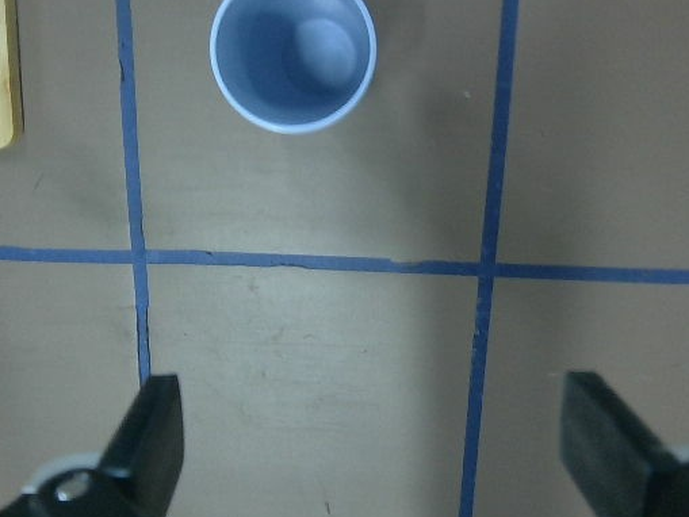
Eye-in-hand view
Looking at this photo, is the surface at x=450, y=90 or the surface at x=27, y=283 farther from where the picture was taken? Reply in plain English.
The surface at x=27, y=283 sits farther back.
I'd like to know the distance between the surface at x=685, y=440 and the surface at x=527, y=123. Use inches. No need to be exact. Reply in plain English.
Just about 10 inches.
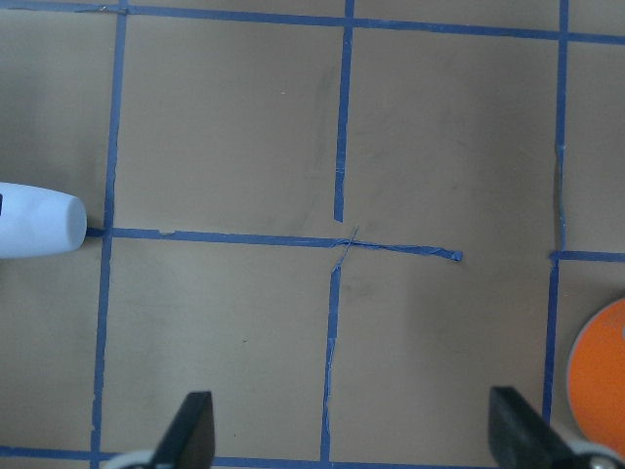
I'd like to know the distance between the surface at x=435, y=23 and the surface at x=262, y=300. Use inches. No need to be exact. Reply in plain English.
Just about 14 inches.
